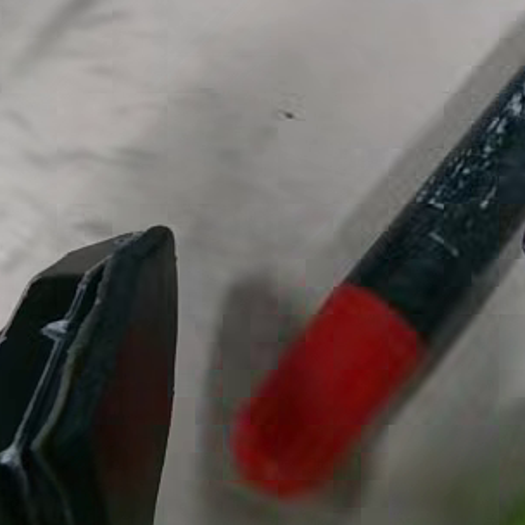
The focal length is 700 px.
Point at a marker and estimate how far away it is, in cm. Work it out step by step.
Location: (375, 330)
Endpoints: (417, 193), (495, 259)
Size in the image = sqrt((495 - 417)^2 + (259 - 193)^2) = 102 px
True size: about 1.7 cm
Depth = focal length * true size / size in the image = 700 * 1.7 / 102 = 11.7 cm
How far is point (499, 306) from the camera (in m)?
0.12
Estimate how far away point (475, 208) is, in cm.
11.5
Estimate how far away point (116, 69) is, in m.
0.16
